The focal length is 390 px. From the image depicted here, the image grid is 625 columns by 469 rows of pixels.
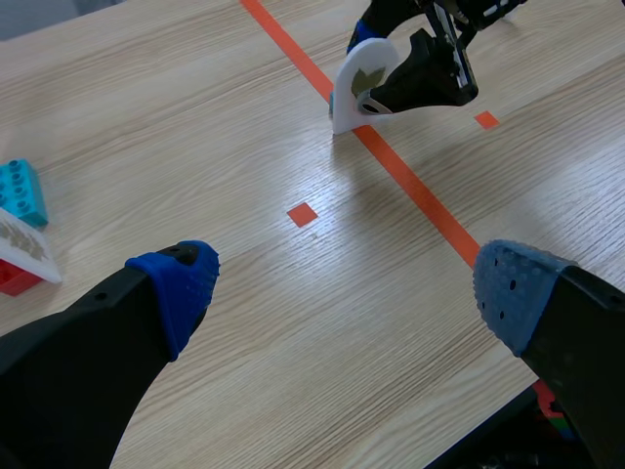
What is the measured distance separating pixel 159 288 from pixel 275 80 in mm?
368

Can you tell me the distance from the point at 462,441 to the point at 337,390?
9.1 cm

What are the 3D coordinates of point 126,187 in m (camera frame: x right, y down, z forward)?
(-0.175, -0.051, 0.352)

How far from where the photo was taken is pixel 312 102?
0.396 metres

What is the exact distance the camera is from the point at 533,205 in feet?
1.119

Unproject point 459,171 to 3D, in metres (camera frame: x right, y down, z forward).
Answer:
(0.134, -0.066, 0.358)

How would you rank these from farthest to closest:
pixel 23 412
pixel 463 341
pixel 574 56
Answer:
pixel 574 56
pixel 463 341
pixel 23 412

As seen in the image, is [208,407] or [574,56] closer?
[208,407]

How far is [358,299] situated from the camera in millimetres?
304

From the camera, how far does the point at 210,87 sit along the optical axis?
407mm

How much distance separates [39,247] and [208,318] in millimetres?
150

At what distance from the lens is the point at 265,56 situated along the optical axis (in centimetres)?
42.7

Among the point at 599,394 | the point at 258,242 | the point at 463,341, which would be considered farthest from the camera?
the point at 258,242

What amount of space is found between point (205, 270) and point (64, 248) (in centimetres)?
28.2

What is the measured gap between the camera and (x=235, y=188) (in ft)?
1.150

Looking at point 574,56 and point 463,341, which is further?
point 574,56

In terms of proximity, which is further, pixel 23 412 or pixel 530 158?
pixel 530 158

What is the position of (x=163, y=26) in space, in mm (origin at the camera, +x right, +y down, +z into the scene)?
(-181, -256, 451)

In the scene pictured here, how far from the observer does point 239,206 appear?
1.123ft

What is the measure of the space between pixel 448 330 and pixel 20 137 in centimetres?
44.1

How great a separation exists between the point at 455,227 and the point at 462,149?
0.088 meters

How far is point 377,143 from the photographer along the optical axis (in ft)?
1.223

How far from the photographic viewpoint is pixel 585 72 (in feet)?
1.355
